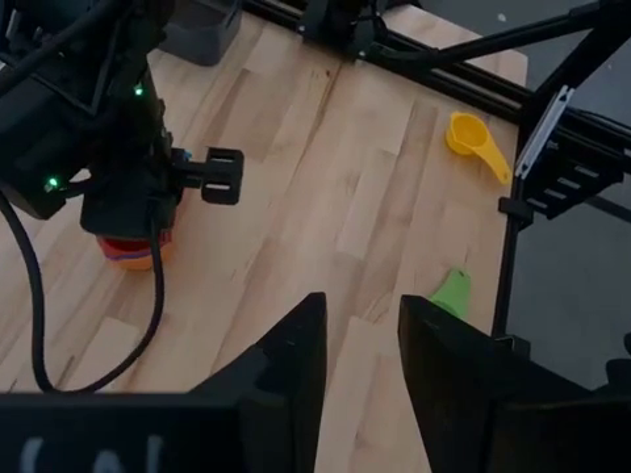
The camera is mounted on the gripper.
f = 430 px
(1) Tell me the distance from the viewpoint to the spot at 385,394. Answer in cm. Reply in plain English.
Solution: The distance from the camera to the spot at 385,394 is 51.9 centimeters.
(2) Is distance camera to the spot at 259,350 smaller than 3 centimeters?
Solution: Nope
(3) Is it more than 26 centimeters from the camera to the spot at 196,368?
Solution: Yep
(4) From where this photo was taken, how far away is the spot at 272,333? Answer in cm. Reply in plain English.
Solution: The spot at 272,333 has a depth from the camera of 7.9 centimeters.
